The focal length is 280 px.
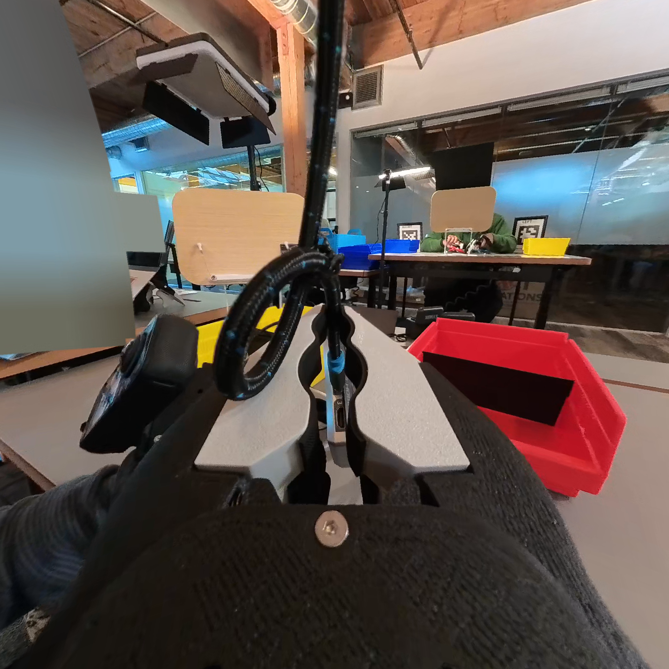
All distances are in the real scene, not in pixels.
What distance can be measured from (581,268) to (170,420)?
431.2cm

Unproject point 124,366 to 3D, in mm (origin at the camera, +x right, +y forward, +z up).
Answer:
(-103, 138, -15)

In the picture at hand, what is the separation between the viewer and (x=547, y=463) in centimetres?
27.0

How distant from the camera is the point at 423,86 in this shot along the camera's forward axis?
333.4 cm

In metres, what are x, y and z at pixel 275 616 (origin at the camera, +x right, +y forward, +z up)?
(-0.009, 0.041, -0.041)

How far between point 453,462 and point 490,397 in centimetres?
42.1

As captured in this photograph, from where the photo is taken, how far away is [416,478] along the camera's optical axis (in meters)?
0.063

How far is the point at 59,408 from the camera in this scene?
0.443 metres

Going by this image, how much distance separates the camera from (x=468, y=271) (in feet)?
5.616

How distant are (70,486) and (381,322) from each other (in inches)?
28.20

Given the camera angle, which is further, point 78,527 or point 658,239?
point 658,239

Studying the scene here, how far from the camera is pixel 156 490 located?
6.0cm

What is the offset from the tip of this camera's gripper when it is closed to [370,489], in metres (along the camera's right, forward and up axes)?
(0.036, 0.130, -0.170)

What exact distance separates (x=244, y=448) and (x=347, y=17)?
487.1 cm

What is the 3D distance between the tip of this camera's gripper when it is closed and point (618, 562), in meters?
0.316

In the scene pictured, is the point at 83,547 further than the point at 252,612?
Yes

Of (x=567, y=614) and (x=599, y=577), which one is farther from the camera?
(x=599, y=577)

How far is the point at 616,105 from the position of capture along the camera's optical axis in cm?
276.1

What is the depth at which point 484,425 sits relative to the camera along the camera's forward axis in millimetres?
74

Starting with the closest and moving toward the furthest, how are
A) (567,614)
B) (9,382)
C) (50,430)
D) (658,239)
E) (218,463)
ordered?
(567,614) < (218,463) < (50,430) < (9,382) < (658,239)

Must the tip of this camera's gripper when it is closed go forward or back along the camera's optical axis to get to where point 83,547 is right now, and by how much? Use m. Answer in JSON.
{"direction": "forward", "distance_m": 0.034}

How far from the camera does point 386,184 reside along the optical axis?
5.591 ft

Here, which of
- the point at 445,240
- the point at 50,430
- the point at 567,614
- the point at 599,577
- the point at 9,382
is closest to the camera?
the point at 567,614

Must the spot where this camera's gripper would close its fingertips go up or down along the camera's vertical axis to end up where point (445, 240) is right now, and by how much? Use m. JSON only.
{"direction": "up", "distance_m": 0.570}

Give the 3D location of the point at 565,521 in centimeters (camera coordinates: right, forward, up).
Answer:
(21.7, 26.4, -17.6)

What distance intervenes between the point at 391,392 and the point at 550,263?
1.846 meters

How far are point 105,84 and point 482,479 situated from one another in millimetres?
6775
